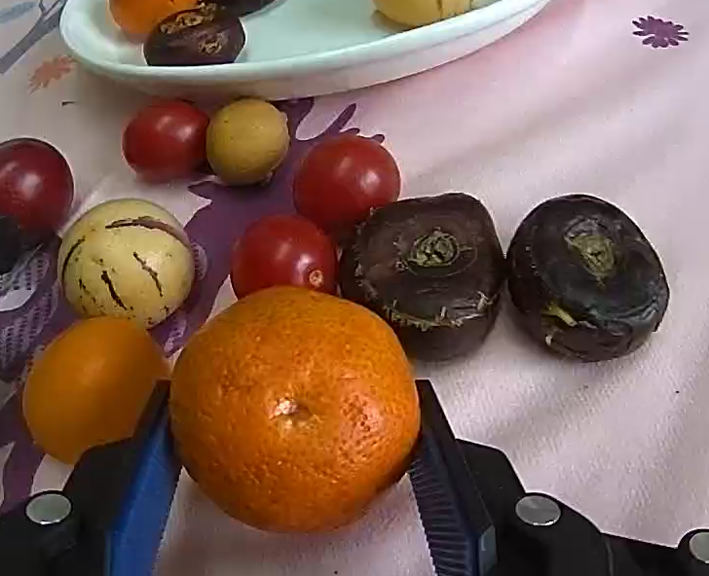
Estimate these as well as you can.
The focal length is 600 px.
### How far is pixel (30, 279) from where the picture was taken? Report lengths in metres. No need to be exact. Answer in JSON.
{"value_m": 0.19}

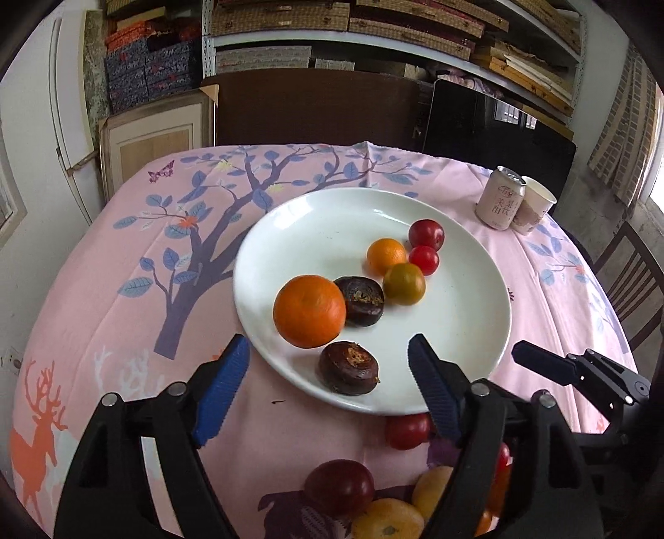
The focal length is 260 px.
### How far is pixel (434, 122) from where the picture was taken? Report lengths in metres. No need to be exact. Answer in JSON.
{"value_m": 0.83}

